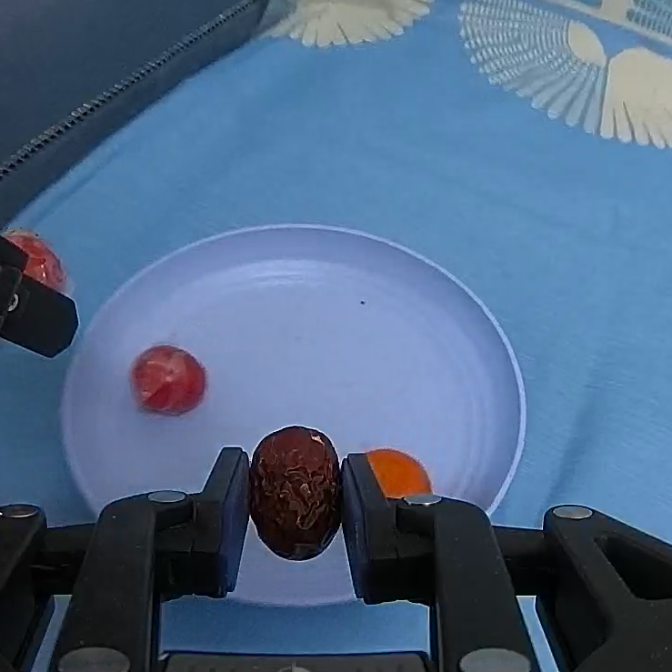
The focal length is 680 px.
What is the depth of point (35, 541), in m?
0.084
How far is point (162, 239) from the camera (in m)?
0.377
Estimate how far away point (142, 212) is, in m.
0.391
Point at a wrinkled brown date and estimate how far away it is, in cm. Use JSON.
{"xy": [294, 496], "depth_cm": 12.6}
